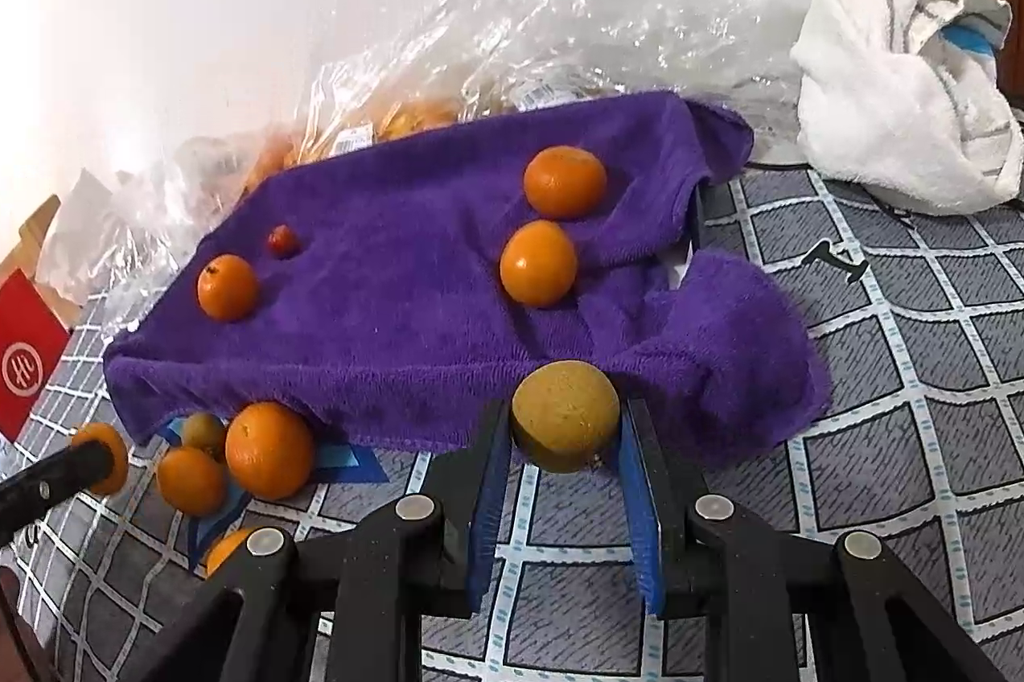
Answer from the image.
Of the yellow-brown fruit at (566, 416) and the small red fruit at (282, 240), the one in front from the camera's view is the yellow-brown fruit.
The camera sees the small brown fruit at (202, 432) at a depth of 0.179 metres.
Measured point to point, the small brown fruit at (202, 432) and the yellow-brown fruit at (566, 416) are 0.186 metres apart.
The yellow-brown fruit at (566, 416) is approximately 0.025 metres in width.
